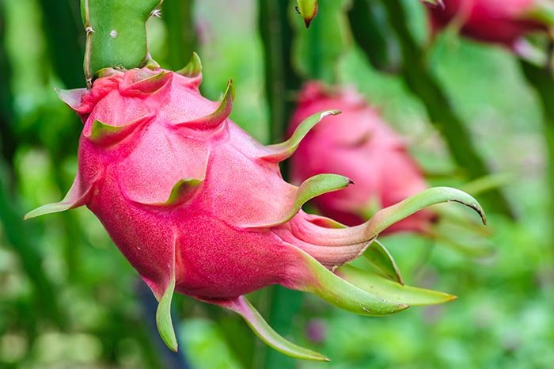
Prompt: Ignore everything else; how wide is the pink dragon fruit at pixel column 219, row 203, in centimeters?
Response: I'd put it at 9.8cm.

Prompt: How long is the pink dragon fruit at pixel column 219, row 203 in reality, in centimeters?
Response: 16.0cm, roughly.

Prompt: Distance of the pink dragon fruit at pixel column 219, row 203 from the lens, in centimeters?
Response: It's roughly 47.2cm from the lens.

